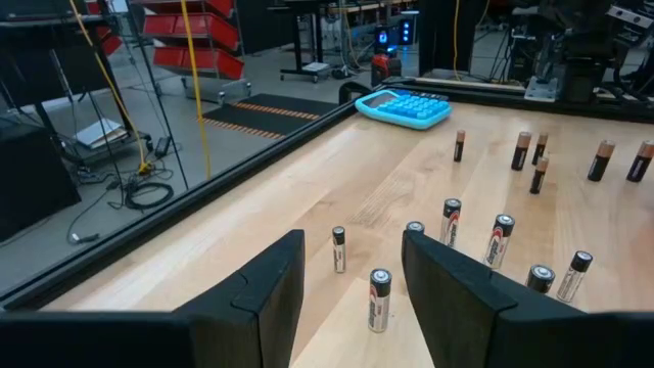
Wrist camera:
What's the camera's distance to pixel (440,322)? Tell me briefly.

Looking through the camera, pixel (440,322) is about 0.08 meters away.

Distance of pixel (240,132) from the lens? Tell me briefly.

The distance from the camera to pixel (240,132) is 2.96 meters.

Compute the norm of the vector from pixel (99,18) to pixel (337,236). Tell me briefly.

The vector from pixel (99,18) to pixel (337,236) has a length of 2.67 meters.

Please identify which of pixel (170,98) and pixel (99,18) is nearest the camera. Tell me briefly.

Comparing how far pixel (170,98) and pixel (99,18) are from the camera, the nearer is pixel (99,18).

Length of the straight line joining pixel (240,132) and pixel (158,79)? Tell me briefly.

From pixel (240,132) to pixel (158,79) it is 2.38 meters.

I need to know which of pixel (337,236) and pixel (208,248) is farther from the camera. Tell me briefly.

Checking pixel (337,236) against pixel (208,248), the farther from the camera turns out to be pixel (208,248).

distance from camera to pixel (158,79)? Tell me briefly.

The range from the camera to pixel (158,79) is 4.49 meters.

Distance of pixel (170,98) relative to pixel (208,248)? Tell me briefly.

From pixel (208,248) to pixel (170,98) it is 4.32 meters.

